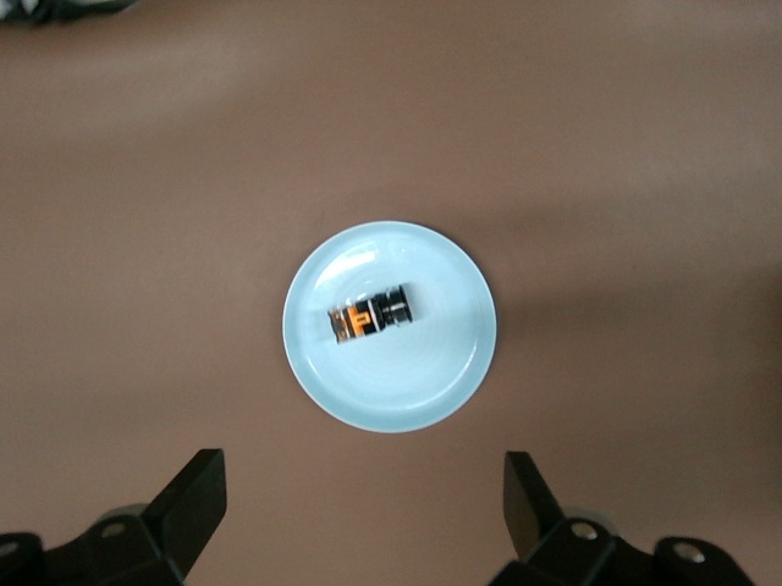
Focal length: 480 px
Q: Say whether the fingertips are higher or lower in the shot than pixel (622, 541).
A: higher
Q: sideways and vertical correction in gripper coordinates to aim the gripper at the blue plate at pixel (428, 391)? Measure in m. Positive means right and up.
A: 0.040, -0.045
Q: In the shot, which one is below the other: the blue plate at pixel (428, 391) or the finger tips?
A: the finger tips
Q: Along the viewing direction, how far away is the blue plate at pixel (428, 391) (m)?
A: 0.430
